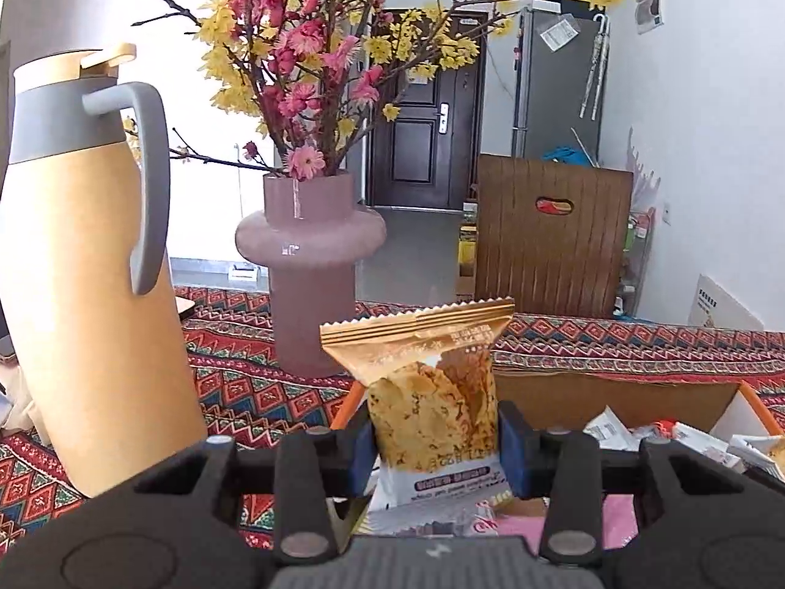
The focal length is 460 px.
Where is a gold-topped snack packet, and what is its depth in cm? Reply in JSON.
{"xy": [423, 367], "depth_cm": 13.3}
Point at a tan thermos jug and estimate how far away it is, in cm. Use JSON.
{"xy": [84, 276], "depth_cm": 20.6}
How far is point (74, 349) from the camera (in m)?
0.21
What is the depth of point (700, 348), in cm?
54.8
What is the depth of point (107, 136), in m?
0.21
